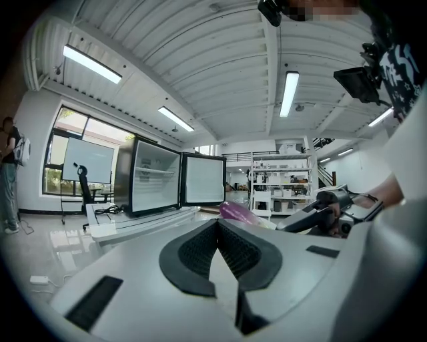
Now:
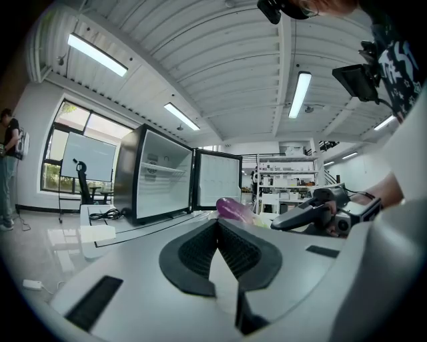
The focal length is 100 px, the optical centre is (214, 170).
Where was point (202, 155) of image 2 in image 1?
[188, 158]
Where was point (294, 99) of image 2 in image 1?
[284, 98]
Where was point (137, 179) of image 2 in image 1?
[132, 180]
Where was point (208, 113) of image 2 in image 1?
[201, 114]
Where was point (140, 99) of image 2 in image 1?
[135, 103]
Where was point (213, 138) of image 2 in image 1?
[208, 138]
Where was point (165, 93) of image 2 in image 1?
[159, 97]
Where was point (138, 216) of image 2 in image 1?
[133, 210]
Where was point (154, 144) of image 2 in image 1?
[146, 151]
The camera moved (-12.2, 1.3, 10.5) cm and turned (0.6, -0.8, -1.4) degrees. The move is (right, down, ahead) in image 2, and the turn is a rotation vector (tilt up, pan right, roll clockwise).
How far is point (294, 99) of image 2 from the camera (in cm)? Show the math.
Match in image 1: (284, 98)
Lens distortion: too large to triangulate
Estimated depth ≈ 138.9 cm
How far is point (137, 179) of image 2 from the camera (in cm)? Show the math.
Match in image 1: (132, 180)
Lens distortion: too large to triangulate
Estimated depth ≈ 39.6 cm
